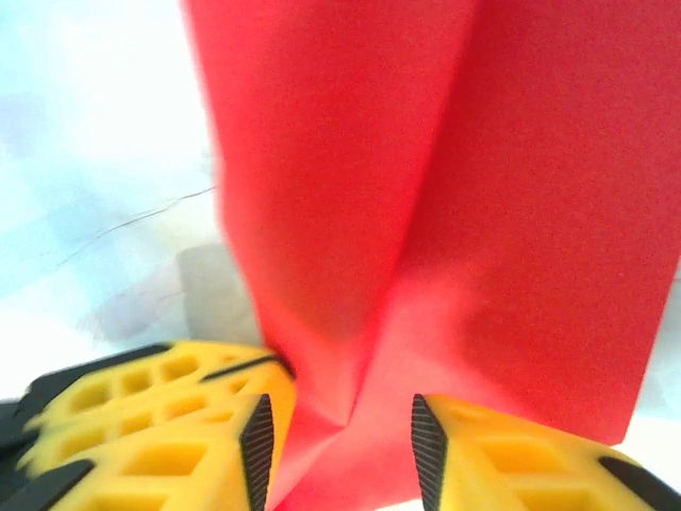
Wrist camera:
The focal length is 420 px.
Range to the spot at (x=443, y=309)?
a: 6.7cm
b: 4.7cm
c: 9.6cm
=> c
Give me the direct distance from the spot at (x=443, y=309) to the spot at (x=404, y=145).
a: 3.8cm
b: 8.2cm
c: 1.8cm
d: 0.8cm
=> a
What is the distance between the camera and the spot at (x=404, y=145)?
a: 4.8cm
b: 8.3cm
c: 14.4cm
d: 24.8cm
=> b
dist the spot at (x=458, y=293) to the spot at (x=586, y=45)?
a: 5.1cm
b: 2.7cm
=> a
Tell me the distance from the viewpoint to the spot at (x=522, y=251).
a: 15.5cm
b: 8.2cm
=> b
